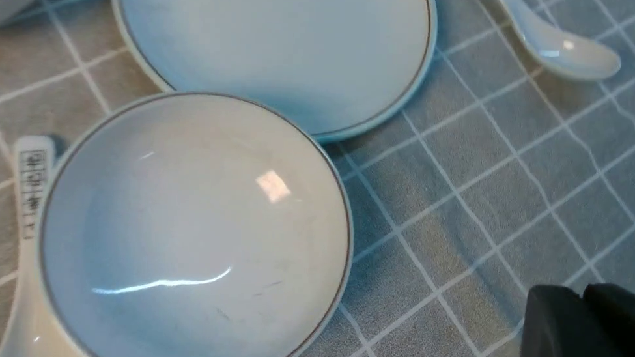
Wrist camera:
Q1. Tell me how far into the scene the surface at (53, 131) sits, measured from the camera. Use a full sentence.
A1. The photo places the surface at (53, 131) at a depth of 29.4 cm.

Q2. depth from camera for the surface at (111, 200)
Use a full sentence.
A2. The surface at (111, 200) appears at a camera distance of 28.9 cm.

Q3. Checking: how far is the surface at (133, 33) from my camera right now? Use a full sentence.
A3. The surface at (133, 33) has a depth from the camera of 30.4 cm.

